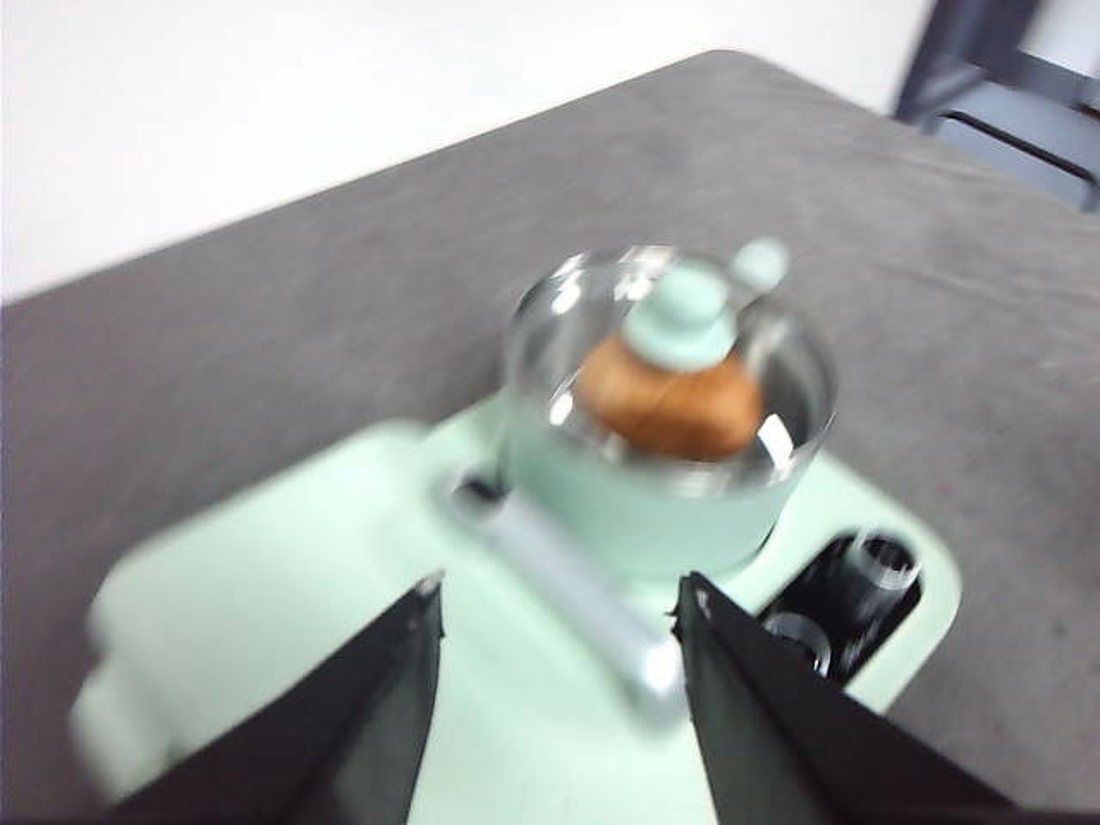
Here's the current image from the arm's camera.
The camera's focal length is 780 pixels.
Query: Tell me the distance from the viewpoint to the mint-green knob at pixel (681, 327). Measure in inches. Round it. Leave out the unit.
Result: 13
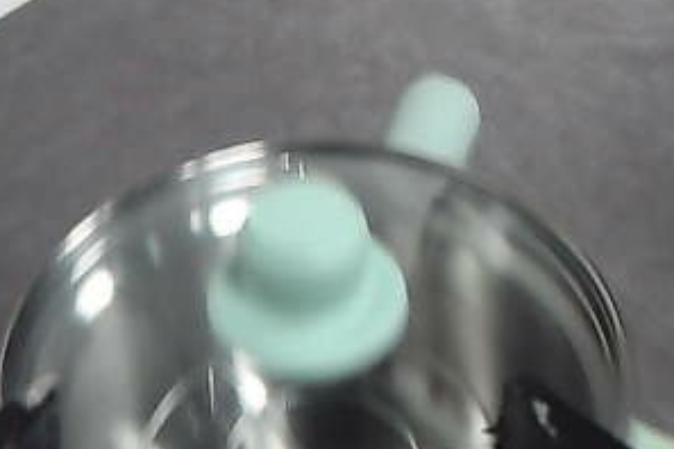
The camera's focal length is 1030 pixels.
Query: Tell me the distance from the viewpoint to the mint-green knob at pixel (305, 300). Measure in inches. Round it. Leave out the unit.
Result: 9
